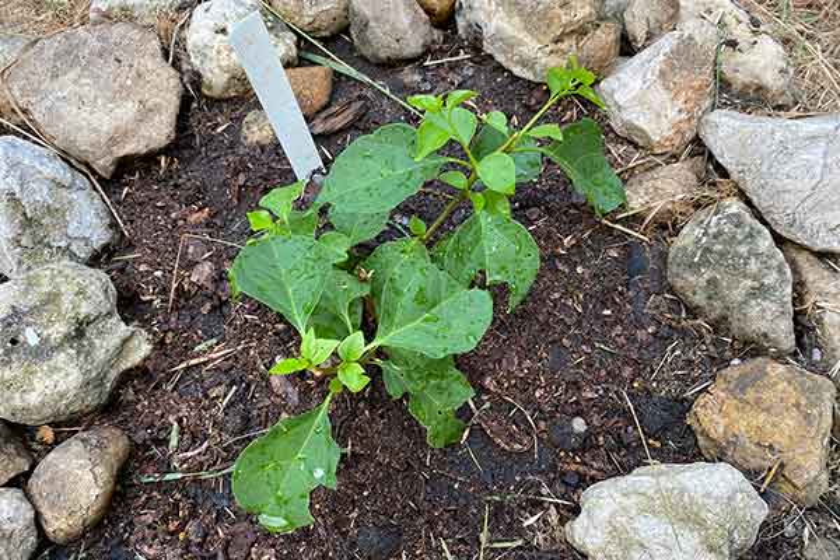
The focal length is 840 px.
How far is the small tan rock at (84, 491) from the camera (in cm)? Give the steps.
Edge pixels: (38, 515), (129, 440)
Actual span ~ 8.4 cm
Span in the image = sqrt((129 - 38)**2 + (515 - 440)**2) = 118 px
Distance = focal length * actual span / span in the image = 840 * 8.4 / 118 = 59.8 cm
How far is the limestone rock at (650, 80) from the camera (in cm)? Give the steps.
Edge pixels: (668, 32), (668, 153)
Actual span ~ 11.0 cm
Span in the image = 153 - 32 = 121 px
Distance = focal length * actual span / span in the image = 840 * 11.0 / 121 = 76.4 cm
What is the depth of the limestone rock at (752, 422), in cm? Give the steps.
Edge pixels: (688, 413), (828, 485)
Actual span ~ 11.8 cm
Span in the image = sqrt((828 - 688)**2 + (485 - 413)**2) = 157 px
Distance = focal length * actual span / span in the image = 840 * 11.8 / 157 = 63.1 cm
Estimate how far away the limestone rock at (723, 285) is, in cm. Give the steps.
Edge pixels: (684, 225), (795, 347)
Actual span ~ 13.3 cm
Span in the image = sqrt((795 - 684)**2 + (347 - 225)**2) = 165 px
Distance = focal length * actual span / span in the image = 840 * 13.3 / 165 = 67.7 cm
